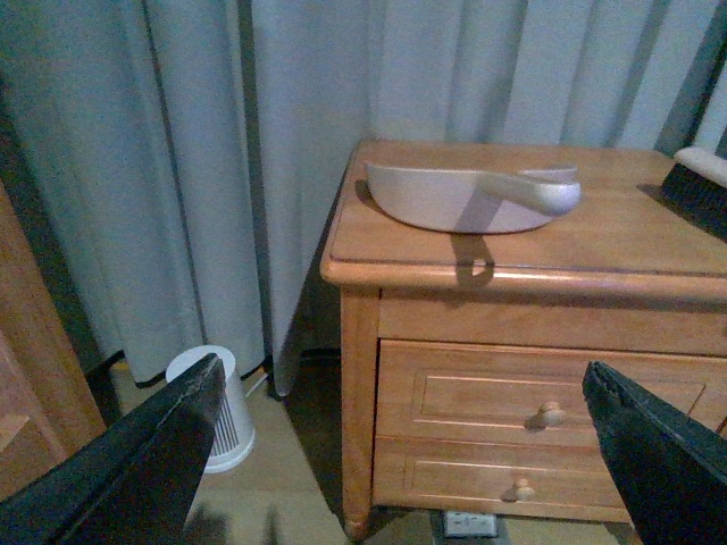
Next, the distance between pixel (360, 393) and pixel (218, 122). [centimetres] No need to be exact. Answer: 44 cm
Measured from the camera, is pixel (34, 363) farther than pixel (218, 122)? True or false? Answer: false
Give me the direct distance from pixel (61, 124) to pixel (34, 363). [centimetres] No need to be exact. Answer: 35 cm
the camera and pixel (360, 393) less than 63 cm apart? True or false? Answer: true
